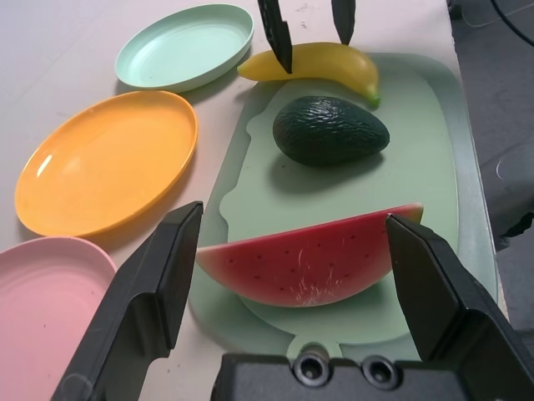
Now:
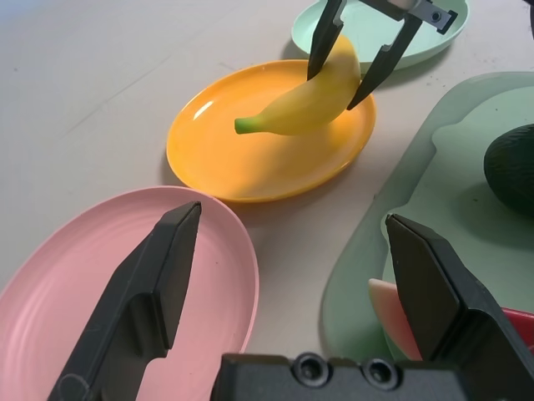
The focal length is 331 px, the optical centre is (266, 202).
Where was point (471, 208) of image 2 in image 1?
[282, 173]
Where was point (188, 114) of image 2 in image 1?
[30, 173]
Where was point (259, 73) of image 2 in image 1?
[92, 115]
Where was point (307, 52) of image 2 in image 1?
[131, 85]
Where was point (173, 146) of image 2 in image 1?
[21, 206]
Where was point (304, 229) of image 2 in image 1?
hidden
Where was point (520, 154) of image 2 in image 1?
[282, 124]
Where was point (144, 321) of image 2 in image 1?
on the gripper
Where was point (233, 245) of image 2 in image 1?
[99, 270]
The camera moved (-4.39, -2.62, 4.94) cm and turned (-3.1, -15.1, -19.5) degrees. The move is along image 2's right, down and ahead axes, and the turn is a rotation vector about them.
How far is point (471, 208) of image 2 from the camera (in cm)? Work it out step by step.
Same point in image 1: (282, 173)
Lens distortion: small
With the camera's turn undone = (282, 173) rotated by (3.1, 15.1, 19.5) degrees = (384, 176)
Shift in x = 384 - 471 = -87 px
Pixels from centre = 384 - 266 = 118 px
Depth = (focal length * move right - pixels from centre * move ahead) / shift = (331 * (-4.39) - 118 * 4.94) / (-87) = (-1453.09 - 582.92) / (-87) = -2036.01 / (-87) = 23.4 cm
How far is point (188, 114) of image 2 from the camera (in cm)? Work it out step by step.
Same point in image 1: (30, 173)
Lens distortion: small
With the camera's turn undone = (30, 173) rotated by (3.1, 15.1, 19.5) degrees = (162, 105)
Shift in x = 162 - 188 = -26 px
Pixels from centre = 162 - 266 = -104 px
Depth = (focal length * move right - pixels from centre * move ahead) / shift = (331 * (-4.39) - (-104) * 4.94) / (-26) = (-1453.09 - (-513.76)) / (-26) = -939.33 / (-26) = 36.1 cm
